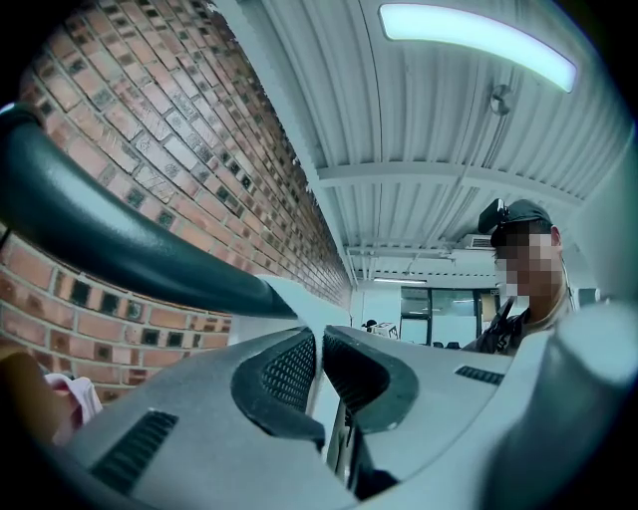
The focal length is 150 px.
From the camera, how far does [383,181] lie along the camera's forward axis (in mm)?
1285

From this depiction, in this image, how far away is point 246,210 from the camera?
1.888 feet

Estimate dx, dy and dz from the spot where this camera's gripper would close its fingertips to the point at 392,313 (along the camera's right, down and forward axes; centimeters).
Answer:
(199.0, 153.4, 348.4)

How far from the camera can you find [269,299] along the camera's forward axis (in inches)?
3.95

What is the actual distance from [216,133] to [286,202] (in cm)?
51.4

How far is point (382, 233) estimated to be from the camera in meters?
2.40

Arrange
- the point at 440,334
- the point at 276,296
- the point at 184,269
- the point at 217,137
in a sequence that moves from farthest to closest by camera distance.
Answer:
the point at 440,334 > the point at 217,137 > the point at 276,296 > the point at 184,269

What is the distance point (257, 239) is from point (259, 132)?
515 mm

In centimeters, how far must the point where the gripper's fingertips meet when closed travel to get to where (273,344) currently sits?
4.5

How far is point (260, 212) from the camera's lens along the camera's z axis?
658 mm

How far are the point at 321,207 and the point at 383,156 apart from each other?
78.0cm

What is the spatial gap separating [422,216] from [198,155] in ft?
7.72

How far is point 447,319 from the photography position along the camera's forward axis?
334.2cm

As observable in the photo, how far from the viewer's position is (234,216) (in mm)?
522

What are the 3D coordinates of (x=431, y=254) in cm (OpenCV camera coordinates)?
(199.2, 1.9, 226.1)

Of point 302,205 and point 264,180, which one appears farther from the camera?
point 302,205

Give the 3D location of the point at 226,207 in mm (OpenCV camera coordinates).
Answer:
(-323, -165, 484)

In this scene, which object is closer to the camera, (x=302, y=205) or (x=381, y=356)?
(x=381, y=356)

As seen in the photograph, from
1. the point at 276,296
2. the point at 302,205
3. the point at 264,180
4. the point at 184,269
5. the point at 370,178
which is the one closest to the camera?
the point at 184,269

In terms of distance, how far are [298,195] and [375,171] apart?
81.2cm

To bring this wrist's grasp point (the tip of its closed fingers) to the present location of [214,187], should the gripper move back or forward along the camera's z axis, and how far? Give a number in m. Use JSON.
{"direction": "forward", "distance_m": 0.318}

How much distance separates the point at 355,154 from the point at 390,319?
3.85 m

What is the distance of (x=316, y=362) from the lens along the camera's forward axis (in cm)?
9.7

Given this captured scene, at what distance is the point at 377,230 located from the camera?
234.4cm

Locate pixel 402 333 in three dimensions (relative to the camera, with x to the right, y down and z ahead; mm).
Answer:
(2401, 2246, 3617)

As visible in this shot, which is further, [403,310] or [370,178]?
[403,310]

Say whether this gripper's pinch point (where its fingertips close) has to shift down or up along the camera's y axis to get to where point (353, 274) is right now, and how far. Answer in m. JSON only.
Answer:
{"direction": "down", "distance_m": 0.438}
